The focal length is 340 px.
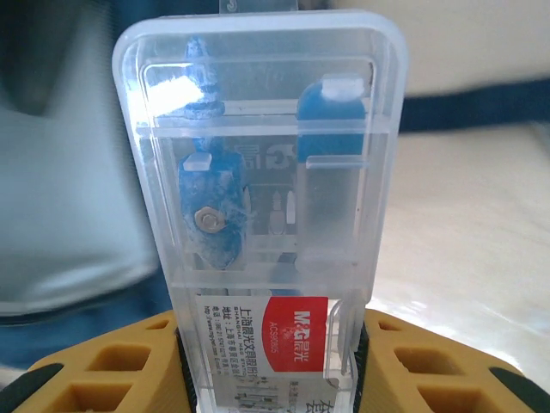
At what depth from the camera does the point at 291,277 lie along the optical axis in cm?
7.4

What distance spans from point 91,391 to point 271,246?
4.2 centimetres

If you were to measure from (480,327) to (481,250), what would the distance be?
0.046 meters

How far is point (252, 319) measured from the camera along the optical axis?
0.078 metres

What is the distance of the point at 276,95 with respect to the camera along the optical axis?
2.37 inches

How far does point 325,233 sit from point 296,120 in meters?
0.024

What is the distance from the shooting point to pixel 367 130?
62 millimetres

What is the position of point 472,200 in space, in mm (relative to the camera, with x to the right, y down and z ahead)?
(115, -3, 195)

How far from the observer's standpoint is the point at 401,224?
0.213m

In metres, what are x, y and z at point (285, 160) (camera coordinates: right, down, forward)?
(0.002, -0.009, 0.064)

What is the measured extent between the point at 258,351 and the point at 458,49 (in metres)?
0.202

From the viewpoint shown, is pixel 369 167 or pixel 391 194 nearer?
pixel 369 167

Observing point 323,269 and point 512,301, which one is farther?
point 512,301

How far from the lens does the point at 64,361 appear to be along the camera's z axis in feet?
0.212

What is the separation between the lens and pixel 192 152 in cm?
6.4

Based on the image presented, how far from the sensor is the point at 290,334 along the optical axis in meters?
0.079

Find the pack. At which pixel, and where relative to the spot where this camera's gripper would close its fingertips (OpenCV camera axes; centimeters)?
[258, 172], offset (-0.5, -4.2, -2.9)

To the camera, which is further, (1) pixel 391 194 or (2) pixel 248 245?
(1) pixel 391 194
